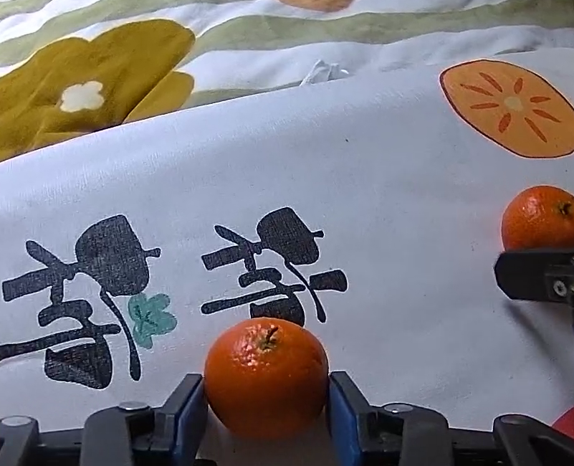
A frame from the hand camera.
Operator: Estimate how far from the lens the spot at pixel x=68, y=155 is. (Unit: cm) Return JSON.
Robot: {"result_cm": 22.9}
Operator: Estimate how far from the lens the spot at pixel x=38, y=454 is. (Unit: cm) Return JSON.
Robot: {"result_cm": 8.7}
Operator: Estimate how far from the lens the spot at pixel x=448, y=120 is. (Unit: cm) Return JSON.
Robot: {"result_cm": 25.7}
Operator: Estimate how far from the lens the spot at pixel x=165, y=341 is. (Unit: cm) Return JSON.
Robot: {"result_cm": 17.7}
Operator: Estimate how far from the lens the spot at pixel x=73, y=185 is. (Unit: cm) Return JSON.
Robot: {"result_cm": 21.7}
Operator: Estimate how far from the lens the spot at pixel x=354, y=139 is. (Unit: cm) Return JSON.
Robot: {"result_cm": 24.3}
